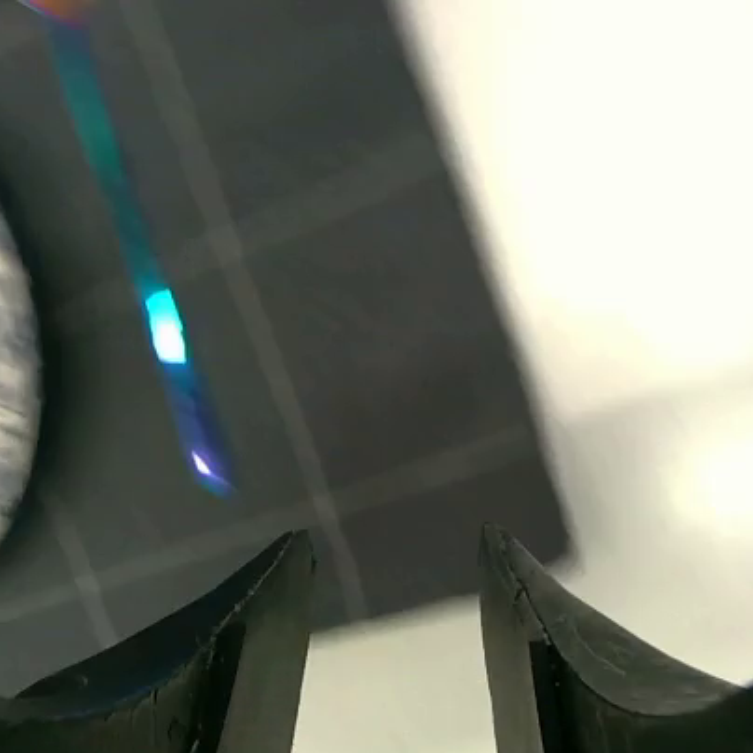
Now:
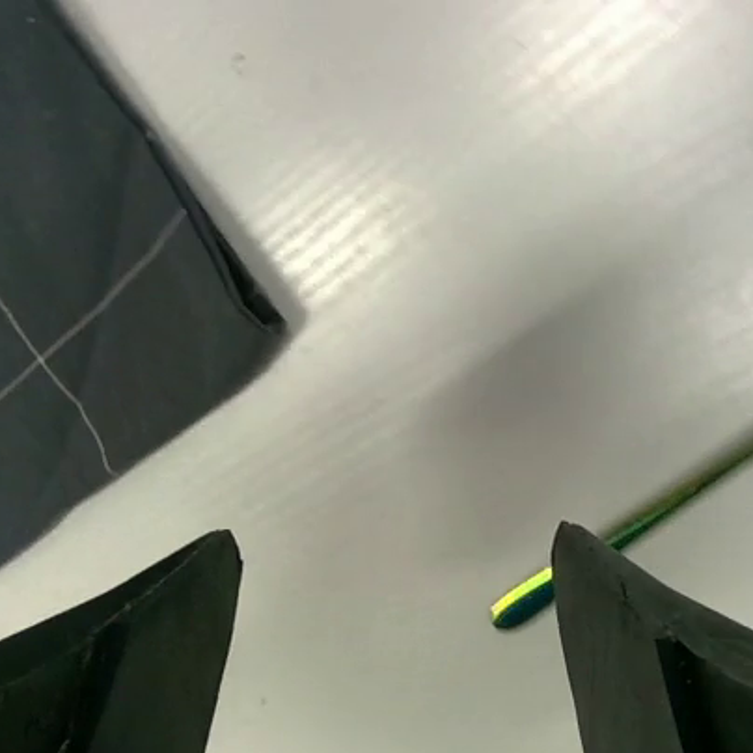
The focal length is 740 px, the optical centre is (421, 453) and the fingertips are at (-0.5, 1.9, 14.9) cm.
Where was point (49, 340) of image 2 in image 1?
[347, 497]
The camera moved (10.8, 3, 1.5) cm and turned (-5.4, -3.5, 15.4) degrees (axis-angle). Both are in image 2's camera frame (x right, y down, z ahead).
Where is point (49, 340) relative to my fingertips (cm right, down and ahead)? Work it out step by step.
Same point in image 1: (347, 497)
Lens distortion: small
Corrected for the turn = (347, 497) rotated by (5.4, 3.5, -15.4) degrees = (397, 440)
Shift in x = 397 - 49 = 348 px
Pixels from centre = 397 - 421 = -24 px
Depth = (focal length * move right - pixels from centre * move ahead) / shift = (740 * 10.8 - (-24) * 1.5) / 348 = (7992 - (-36)) / 348 = 8028 / 348 = 23.1 cm
Right of the camera = (x - centre x) * depth / focal length = (49 - 421) * 23.1 / 740 = -11.6 cm
Down from the camera = (y - centre y) * depth / focal length = (340 - 453) * 23.1 / 740 = -3.5 cm
From the fingertips = (right, down, depth) - fingertips = (-11.6, -3.5, 23.1) - (-0.5, 1.9, 14.9) = (-11.1, -5.4, 8.2) cm
Between the fingers? no
